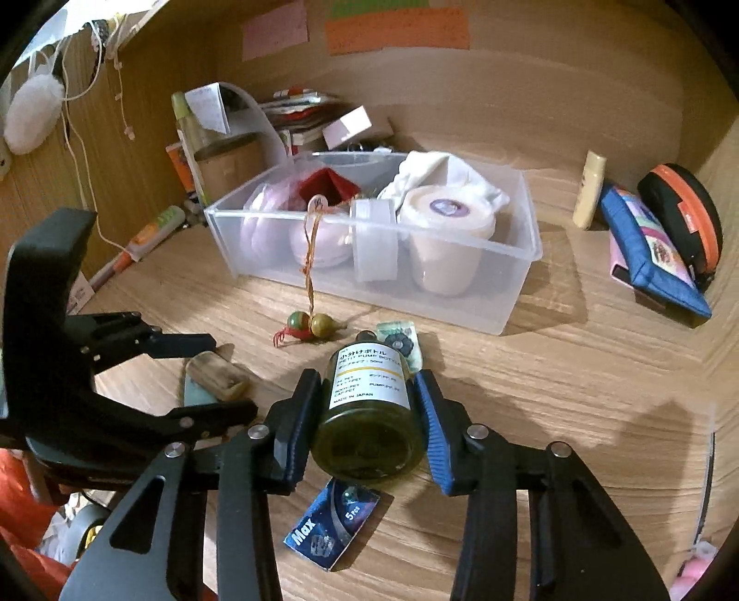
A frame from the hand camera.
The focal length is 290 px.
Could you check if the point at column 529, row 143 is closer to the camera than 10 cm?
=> no
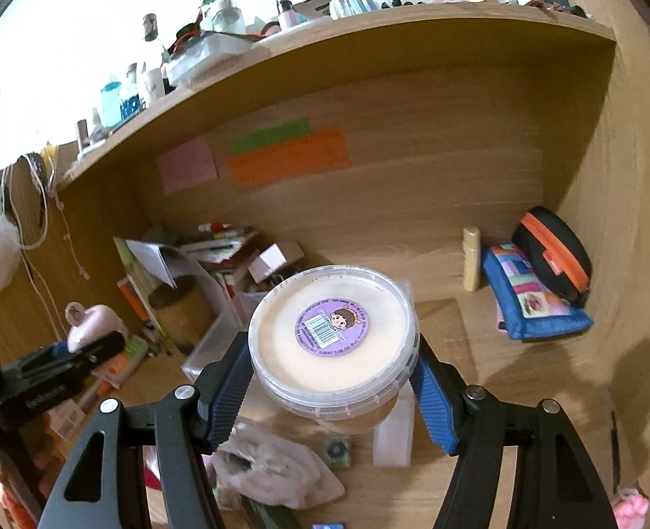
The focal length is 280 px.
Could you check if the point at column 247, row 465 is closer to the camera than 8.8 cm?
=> no
